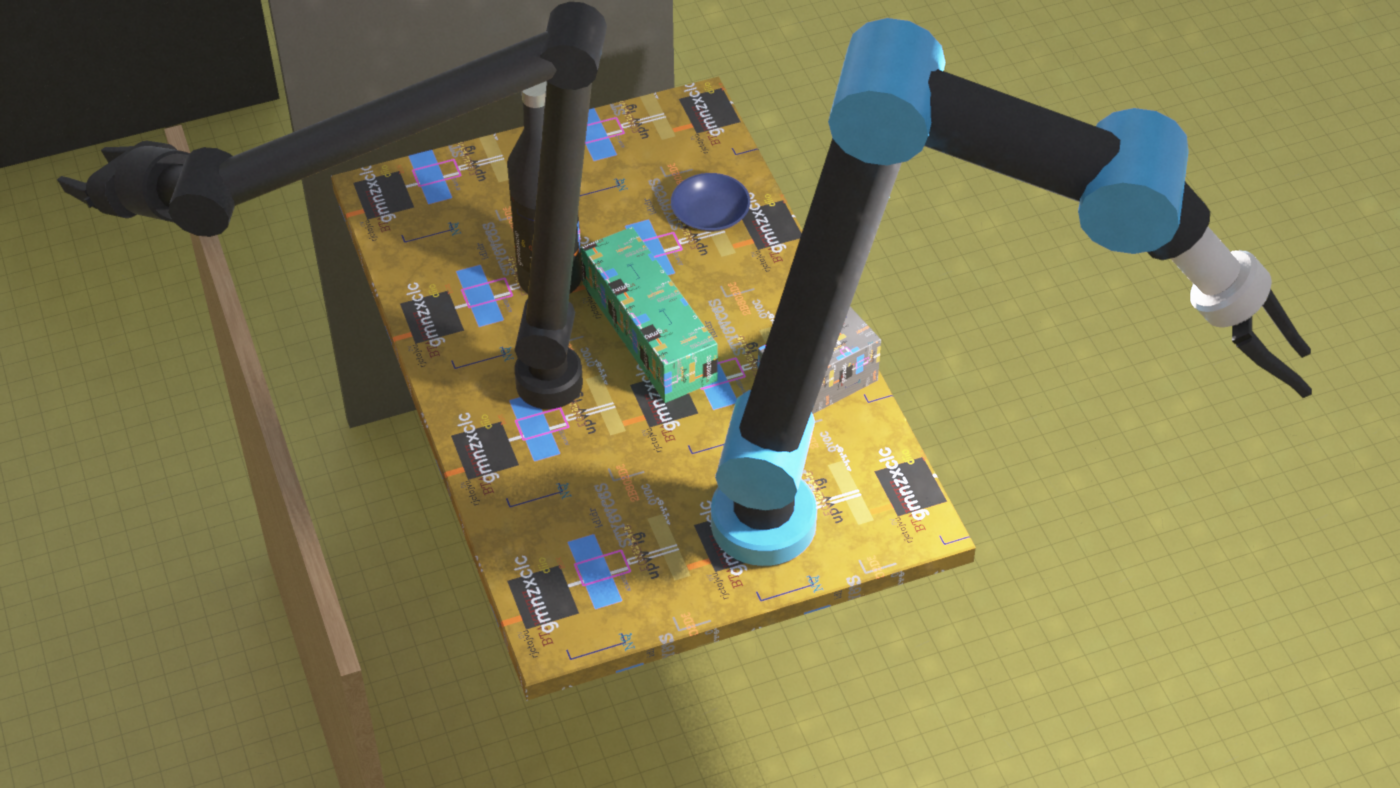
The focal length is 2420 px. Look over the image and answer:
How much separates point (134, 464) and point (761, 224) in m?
1.184

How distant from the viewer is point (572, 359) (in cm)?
271.2

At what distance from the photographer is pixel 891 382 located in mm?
3675

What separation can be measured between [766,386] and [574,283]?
0.495 m

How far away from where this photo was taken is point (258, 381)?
2.571 m

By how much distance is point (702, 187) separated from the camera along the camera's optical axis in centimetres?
291.7

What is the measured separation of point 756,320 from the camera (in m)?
2.794

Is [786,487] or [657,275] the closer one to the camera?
[786,487]

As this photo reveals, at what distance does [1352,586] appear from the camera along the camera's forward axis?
11.249 ft

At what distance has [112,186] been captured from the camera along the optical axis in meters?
2.394

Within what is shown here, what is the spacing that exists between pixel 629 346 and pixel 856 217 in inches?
25.06

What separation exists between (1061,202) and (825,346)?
5.516 ft

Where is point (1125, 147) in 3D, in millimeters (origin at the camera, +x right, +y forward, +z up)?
(365, 2076, 212)

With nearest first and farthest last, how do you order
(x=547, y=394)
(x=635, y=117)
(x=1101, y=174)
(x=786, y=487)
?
(x=1101, y=174) → (x=786, y=487) → (x=547, y=394) → (x=635, y=117)

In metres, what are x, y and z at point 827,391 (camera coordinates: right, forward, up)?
(0.142, 2.689, 0.003)

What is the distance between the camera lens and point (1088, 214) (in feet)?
6.838

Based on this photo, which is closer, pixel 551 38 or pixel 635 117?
pixel 551 38
